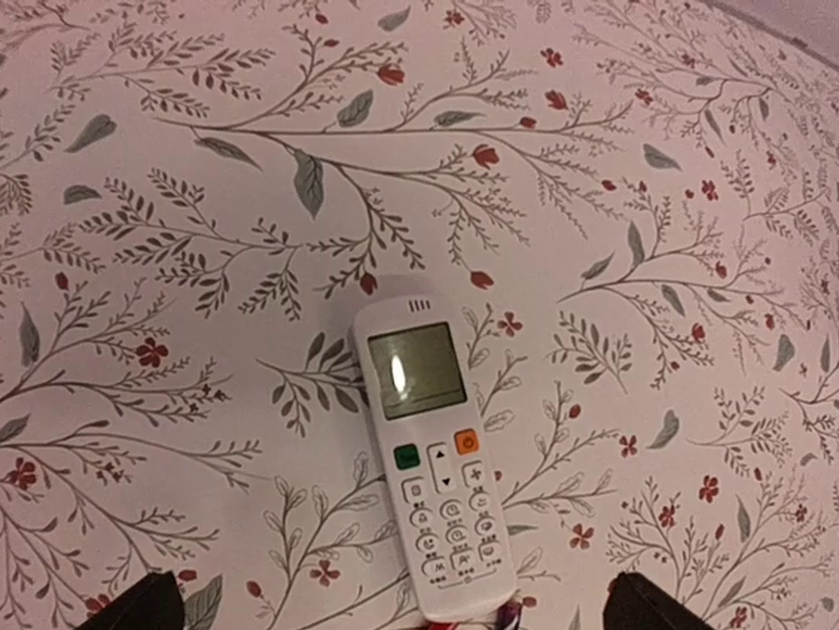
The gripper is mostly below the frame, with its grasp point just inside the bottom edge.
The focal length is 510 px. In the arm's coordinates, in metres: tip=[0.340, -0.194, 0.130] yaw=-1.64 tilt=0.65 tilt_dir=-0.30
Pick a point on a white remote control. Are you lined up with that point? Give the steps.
White remote control: at (442, 483)
Going straight down, the gripper lands at: (344, 524)
Gap right in the picture ≈ 0.039 m
Gap up in the picture ≈ 0.021 m
Picture right, in the arm's axes = (cos(yaw), sin(yaw)) = (cos(-1.64), sin(-1.64)) = (-0.069, -0.998)
Picture up, in the arm's axes = (-sin(yaw), cos(yaw)) = (0.998, -0.069)
Move = gap right × picture right + gap up × picture up = 0.039 × (-0.069, -0.998) + 0.021 × (0.998, -0.069) = (0.018, -0.040) m
Goal = tip + move = (0.340, -0.194) + (0.018, -0.040) = (0.358, -0.234) m
Distance to move = √(0.018² + (-0.040)²) = 0.044 m
Lined up (within 0.02 m)? 0.044 ≥ 0.02, so no
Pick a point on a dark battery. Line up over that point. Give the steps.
Dark battery: at (510, 611)
Going straight down, the gripper lands at: (344, 524)
Gap right in the picture ≈ 0.078 m
Gap up in the picture ≈ -0.045 m
Picture right, in the arm's axes = (cos(yaw), sin(yaw)) = (cos(-1.64), sin(-1.64)) = (-0.069, -0.998)
Picture up, in the arm's axes = (-sin(yaw), cos(yaw)) = (0.998, -0.069)
Move = gap right × picture right + gap up × picture up = 0.078 × (-0.069, -0.998) + (-0.045) × (0.998, -0.069) = (-0.050, -0.075) m
Goal = tip + move = (0.340, -0.194) + (-0.050, -0.075) = (0.290, -0.269) m
Distance to move = √((-0.050)² + (-0.075)²) = 0.090 m
Lined up to begin with (within 0.02 m)? 0.090 ≥ 0.02, so no
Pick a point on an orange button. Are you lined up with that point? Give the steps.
Orange button: at (464, 438)
Going straight down, the gripper lands at: (344, 524)
Gap right in the picture ≈ 0.048 m
Gap up in the picture ≈ 0.038 m
Picture right, in the arm's axes = (cos(yaw), sin(yaw)) = (cos(-1.64), sin(-1.64)) = (-0.069, -0.998)
Picture up, in the arm's axes = (-sin(yaw), cos(yaw)) = (0.998, -0.069)
Move = gap right × picture right + gap up × picture up = 0.048 × (-0.069, -0.998) + 0.038 × (0.998, -0.069) = (0.035, -0.051) m
Goal = tip + move = (0.340, -0.194) + (0.035, -0.051) = (0.375, -0.245) m
Distance to move = √(0.035² + (-0.051)²) = 0.062 m
Lined up (within 0.02 m)? 0.062 ≥ 0.02, so no
